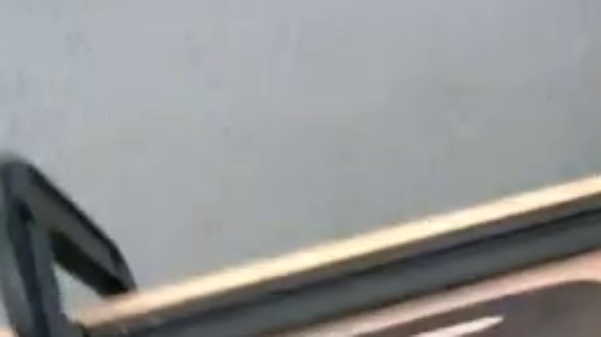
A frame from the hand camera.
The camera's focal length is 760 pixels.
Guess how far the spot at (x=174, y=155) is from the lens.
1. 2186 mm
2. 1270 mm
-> 2. 1270 mm
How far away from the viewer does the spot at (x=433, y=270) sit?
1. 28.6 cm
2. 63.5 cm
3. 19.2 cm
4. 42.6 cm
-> 1. 28.6 cm
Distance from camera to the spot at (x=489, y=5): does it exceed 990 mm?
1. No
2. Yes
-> 2. Yes
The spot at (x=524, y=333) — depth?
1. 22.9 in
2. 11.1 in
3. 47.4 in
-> 2. 11.1 in
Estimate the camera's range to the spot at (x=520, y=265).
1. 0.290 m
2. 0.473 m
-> 1. 0.290 m
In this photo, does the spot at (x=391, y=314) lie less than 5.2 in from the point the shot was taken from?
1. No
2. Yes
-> 1. No
